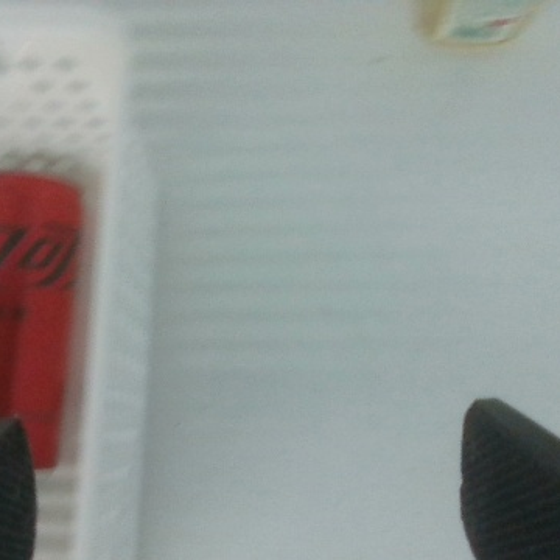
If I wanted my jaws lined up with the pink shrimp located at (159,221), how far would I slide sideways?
I don't see a pink shrimp.
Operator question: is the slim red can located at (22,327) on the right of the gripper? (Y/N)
N
